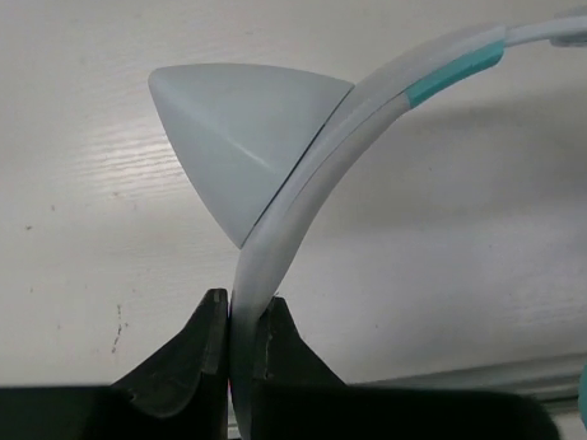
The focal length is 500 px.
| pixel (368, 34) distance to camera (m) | 0.342 |
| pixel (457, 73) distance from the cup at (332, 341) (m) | Not in the image. |
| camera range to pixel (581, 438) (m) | 0.365 |
